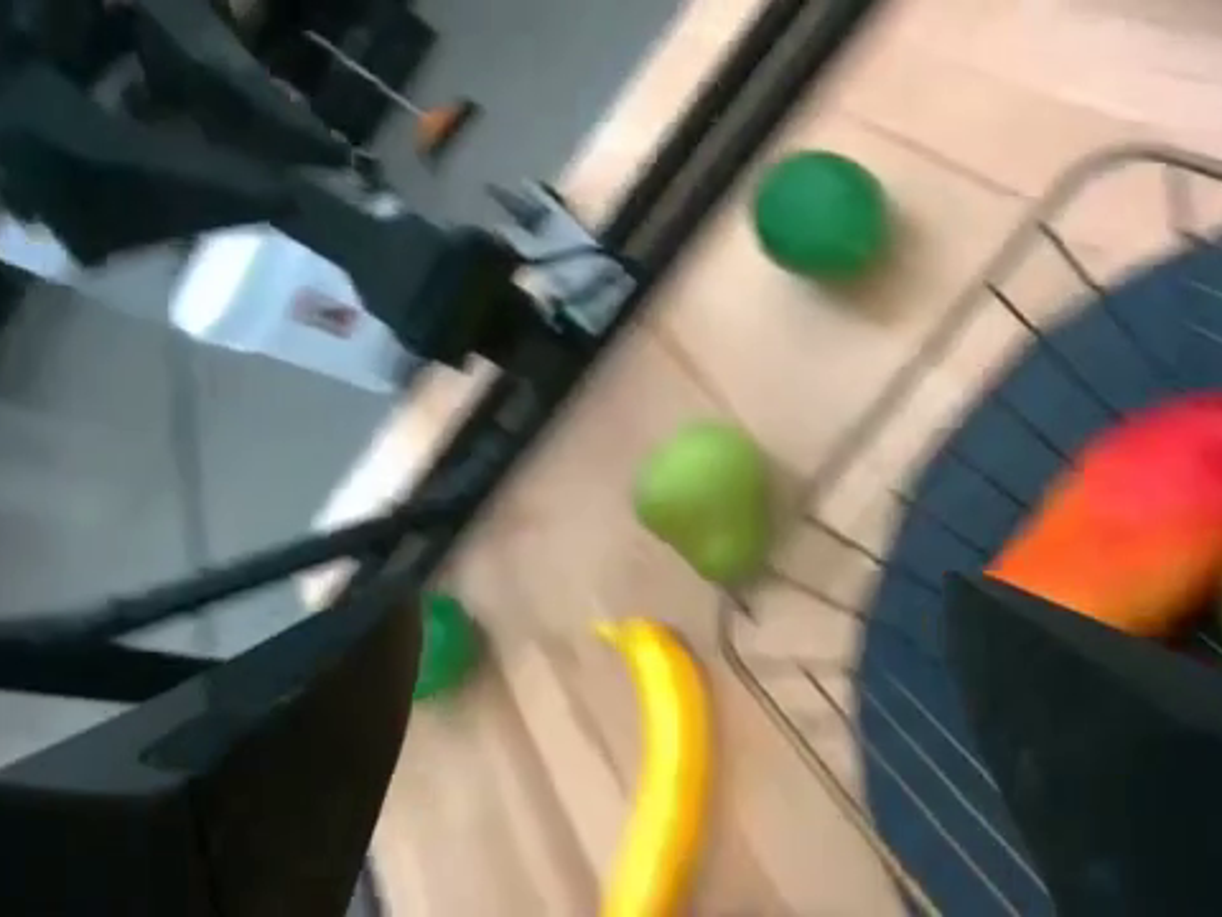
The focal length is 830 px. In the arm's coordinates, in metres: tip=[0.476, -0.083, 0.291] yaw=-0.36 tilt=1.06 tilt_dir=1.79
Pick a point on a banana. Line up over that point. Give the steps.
Banana: at (660, 790)
Spot straight below the gripper: (1192, 770)
Offset right in the image ≈ -0.221 m
Offset up in the image ≈ 0.003 m
Image right, in the arm's axes = (cos(yaw), sin(yaw)) = (cos(-0.36), sin(-0.36)) = (0.936, -0.352)
Image up, in the arm's axes = (-sin(yaw), cos(yaw)) = (0.352, 0.936)
Move = offset right × image right + offset up × image up = -0.221 × (0.936, -0.352) + 0.003 × (0.352, 0.936) = (-0.206, 0.081) m
New position = tip + move = (0.476, -0.083) + (-0.206, 0.081) = (0.270, -0.002) m
Length of the move = √((-0.206)² + 0.081²) = 0.221 m
Already lined up (within 0.02 m)? 0.221 ≥ 0.02, so no
